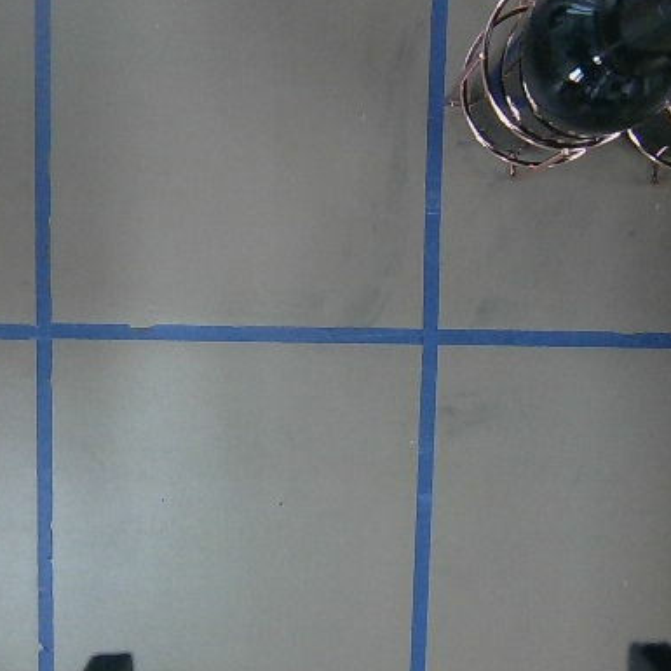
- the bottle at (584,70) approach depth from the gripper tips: 18.1 centimeters
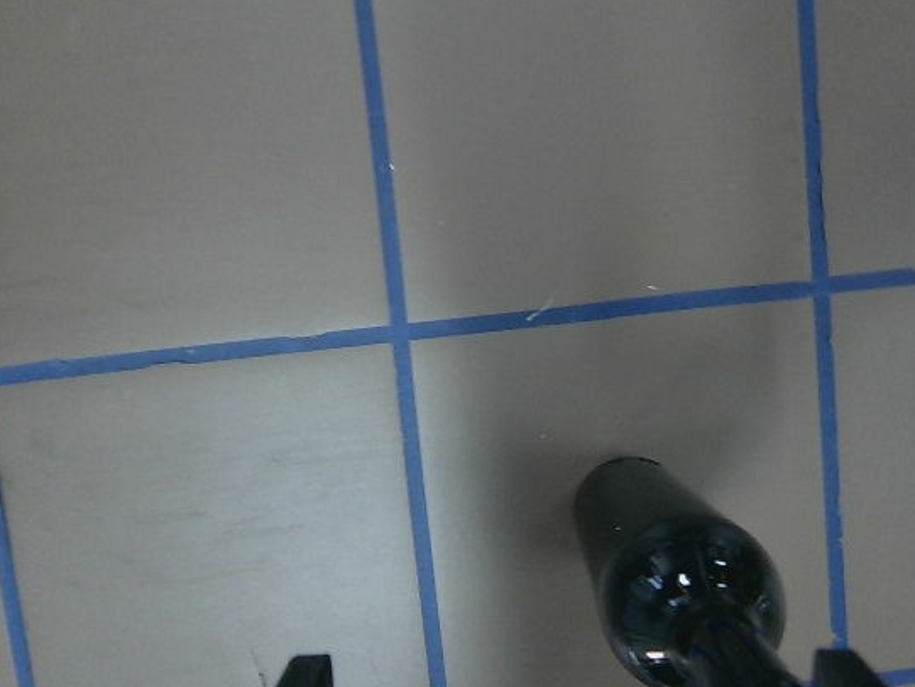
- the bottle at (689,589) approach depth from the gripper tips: 12.4 centimeters
